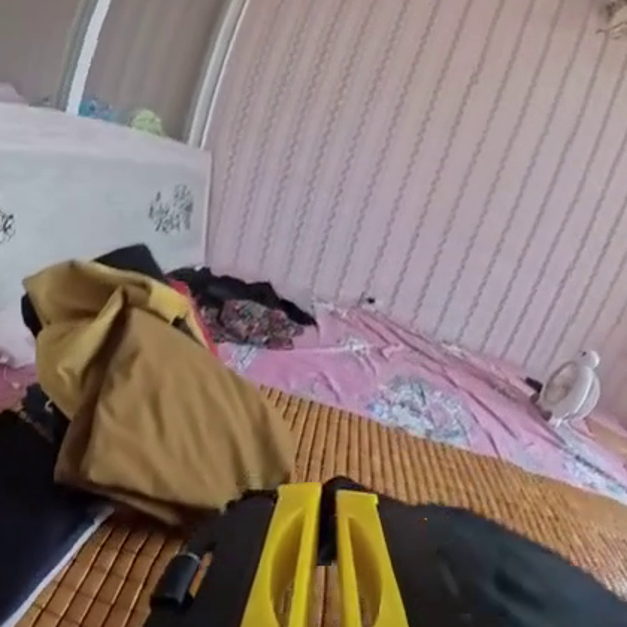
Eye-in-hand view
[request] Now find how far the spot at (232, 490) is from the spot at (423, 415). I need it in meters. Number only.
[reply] 0.74
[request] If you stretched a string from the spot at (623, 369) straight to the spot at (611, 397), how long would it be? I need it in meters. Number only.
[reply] 0.19
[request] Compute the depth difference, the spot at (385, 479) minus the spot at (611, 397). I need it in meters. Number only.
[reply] -1.37
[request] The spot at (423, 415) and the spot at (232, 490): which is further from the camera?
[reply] spot at (423, 415)
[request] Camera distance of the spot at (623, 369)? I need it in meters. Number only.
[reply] 2.05
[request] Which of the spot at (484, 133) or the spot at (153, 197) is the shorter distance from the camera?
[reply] spot at (153, 197)
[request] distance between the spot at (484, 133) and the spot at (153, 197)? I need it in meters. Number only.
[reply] 1.42
